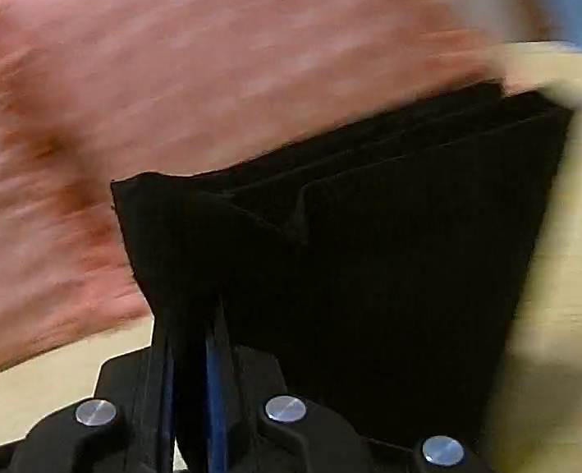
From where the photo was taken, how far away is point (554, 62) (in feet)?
1.426

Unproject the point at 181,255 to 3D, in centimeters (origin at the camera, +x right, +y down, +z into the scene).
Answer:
(-2.4, 0.4, 10.9)

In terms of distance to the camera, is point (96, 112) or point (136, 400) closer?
point (136, 400)

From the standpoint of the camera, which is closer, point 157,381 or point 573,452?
point 157,381

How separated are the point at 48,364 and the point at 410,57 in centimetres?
48.1

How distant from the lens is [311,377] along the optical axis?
136 mm

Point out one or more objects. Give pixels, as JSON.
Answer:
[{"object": "pants", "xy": [362, 250]}]

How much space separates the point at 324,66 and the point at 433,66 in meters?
0.121

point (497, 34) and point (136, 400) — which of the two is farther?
point (497, 34)

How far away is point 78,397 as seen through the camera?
404 mm

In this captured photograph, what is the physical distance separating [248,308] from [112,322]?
401 millimetres

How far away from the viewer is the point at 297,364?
0.434 feet

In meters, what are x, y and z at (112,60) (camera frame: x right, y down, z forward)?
(-0.164, -0.165, 0.432)

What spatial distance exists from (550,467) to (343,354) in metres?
0.125

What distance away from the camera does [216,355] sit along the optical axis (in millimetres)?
96

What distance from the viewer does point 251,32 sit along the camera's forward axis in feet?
1.387

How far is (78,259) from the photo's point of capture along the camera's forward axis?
52.9 cm

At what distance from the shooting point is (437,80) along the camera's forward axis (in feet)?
1.542
